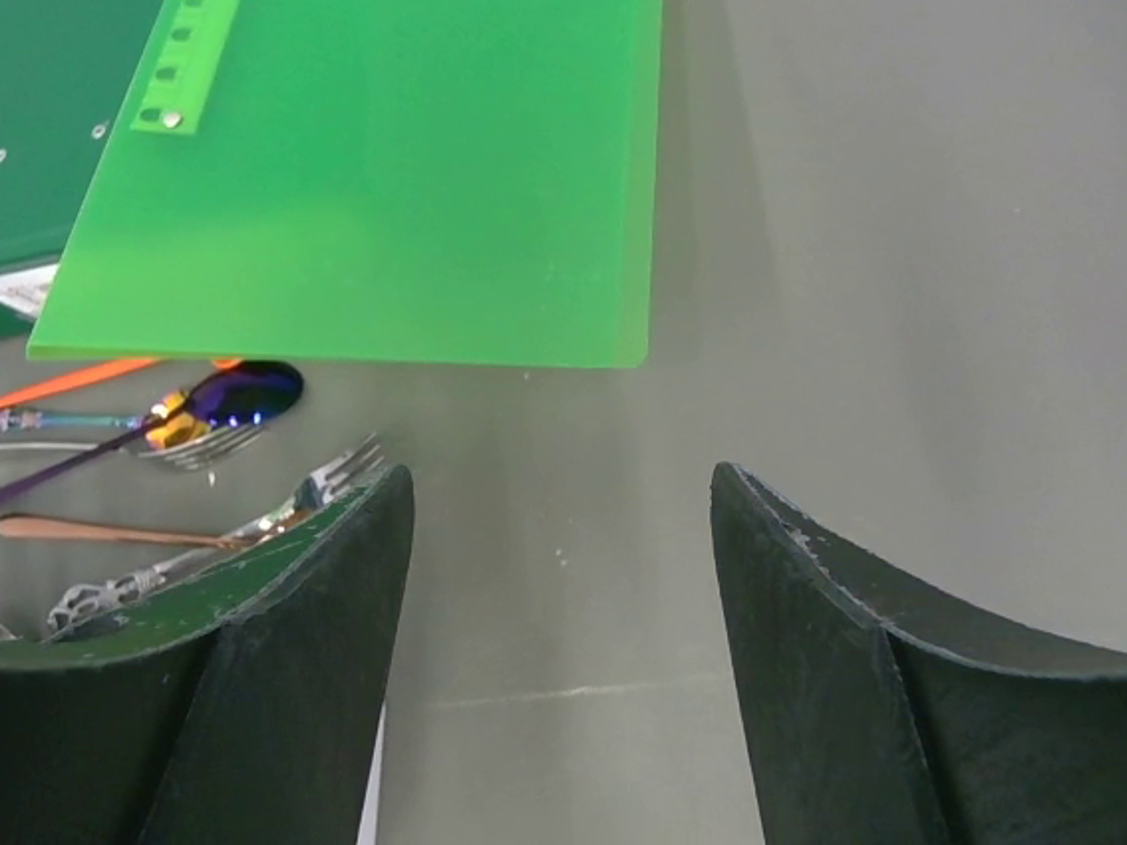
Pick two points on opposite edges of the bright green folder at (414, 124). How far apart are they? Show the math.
True size ≈ 23.5 cm
Edge pixels: (121, 118), (655, 129)
Size in pixels = √((655 - 121)² + (129 - 118)²) = 534 px
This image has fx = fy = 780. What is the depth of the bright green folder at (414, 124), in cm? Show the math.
Depth = focal length · true size / size in pixels = 780 · 23.5 / 534 = 34.3 cm
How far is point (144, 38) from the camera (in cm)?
37.8
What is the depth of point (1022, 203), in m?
0.351
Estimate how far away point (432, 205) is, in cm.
31.0
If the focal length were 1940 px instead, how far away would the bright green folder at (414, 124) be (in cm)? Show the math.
Depth = focal length · true size / size in pixels = 1940 · 23.5 / 534 = 85.4 cm
